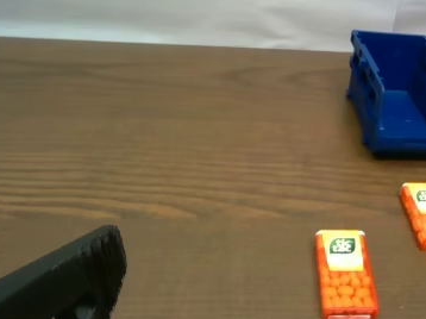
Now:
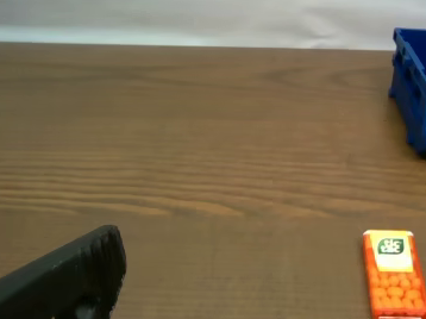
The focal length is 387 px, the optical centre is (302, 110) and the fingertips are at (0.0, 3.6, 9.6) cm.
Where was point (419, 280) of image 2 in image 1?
[369, 278]
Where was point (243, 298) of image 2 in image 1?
[192, 301]
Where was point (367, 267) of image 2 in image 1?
[318, 267]
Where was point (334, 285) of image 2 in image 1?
[286, 285]
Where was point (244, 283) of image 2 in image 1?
[194, 287]
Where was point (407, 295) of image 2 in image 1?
[357, 294]
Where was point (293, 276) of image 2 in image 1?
[244, 278]
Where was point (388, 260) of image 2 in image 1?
[339, 259]
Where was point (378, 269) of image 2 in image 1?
[329, 269]
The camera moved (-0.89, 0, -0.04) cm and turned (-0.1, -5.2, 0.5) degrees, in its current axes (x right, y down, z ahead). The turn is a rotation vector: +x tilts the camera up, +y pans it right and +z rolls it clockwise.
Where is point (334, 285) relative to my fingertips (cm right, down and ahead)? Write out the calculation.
Same point in image 1: (286, 285)
Lens distortion: small, but there's too little parallax to triangulate reliably
Estimated depth ~ 27.0 cm
Right of the camera = (x - centre x) * depth / focal length = (334 - 302) * 27.0 / 387 = 2.2 cm
Down from the camera = (y - centre y) * depth / focal length = (285 - 110) * 27.0 / 387 = 12.2 cm
From the fingertips = (right, down, depth) - fingertips = (2.2, 12.2, 27.0) - (0.0, 3.6, 9.6) = (2.2, 8.6, 17.4) cm
Between the fingers? no
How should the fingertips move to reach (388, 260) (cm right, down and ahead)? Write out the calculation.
Same point in image 1: (339, 259)
Lens distortion: small
Without the rotation = (339, 259) rotated by (0.1, 5.2, -0.5) degrees = (376, 260)
Disparity in x = 376 - 388 = -12 px
Pixels from centre = 376 - 302 = 74 px
Depth = (focal length * move right - pixels from centre * move ahead) / disparity = (387 * (-0.89) - 74 * (-0.04)) / (-12) = (-344.43 - (-2.96)) / (-12) = -341.47 / (-12) = 28.5 cm
Right of the camera = (x - centre x) * depth / focal length = (388 - 302) * 28.5 / 387 = 6.3 cm
Down from the camera = (y - centre y) * depth / focal length = (260 - 110) * 28.5 / 387 = 11.0 cm
From the fingertips = (right, down, depth) - fingertips = (6.3, 11.0, 28.5) - (0.0, 3.6, 9.6) = (6.3, 7.4, 18.9) cm
Between the fingers? no
